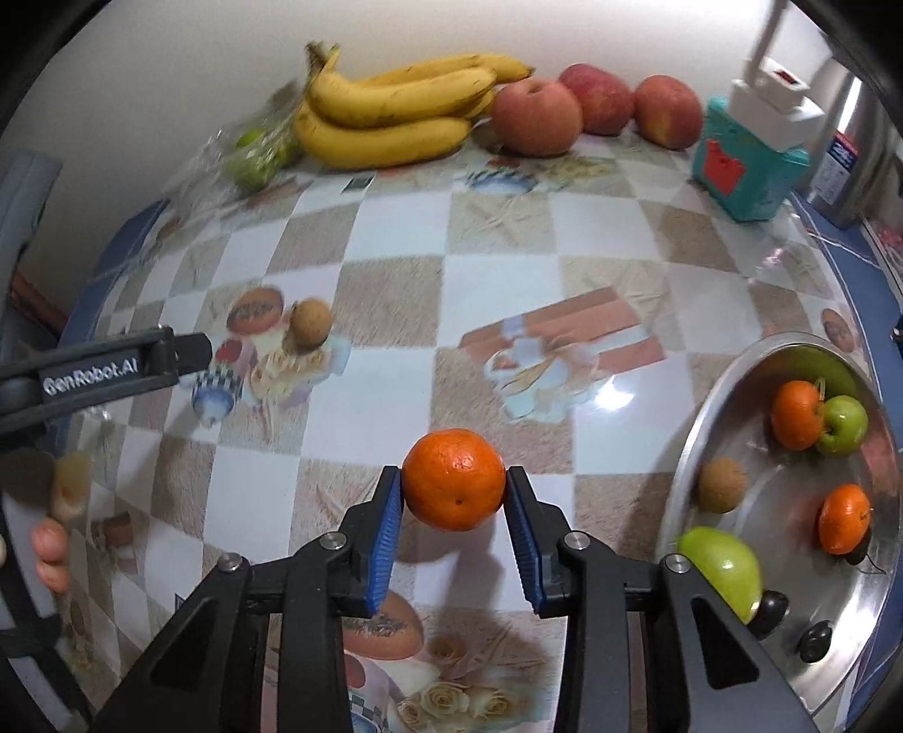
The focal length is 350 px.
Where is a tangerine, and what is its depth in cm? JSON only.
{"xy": [453, 478], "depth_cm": 10.5}
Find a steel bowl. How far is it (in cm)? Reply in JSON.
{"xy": [734, 389], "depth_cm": 11.2}
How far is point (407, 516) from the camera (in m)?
0.147
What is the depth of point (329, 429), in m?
0.168
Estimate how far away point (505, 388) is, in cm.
16.1
